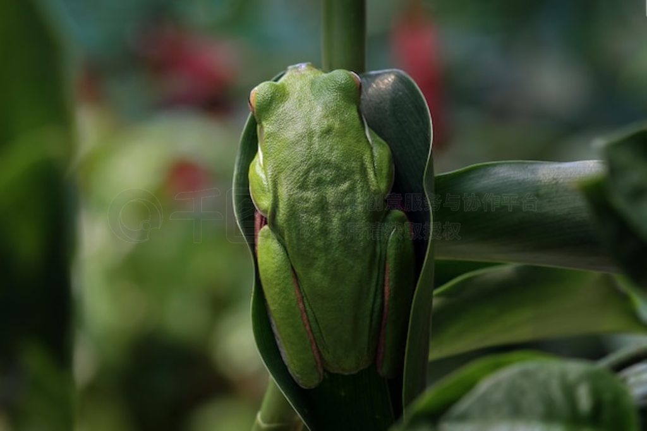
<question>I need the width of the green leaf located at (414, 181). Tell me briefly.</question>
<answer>About 47 millimetres across.</answer>
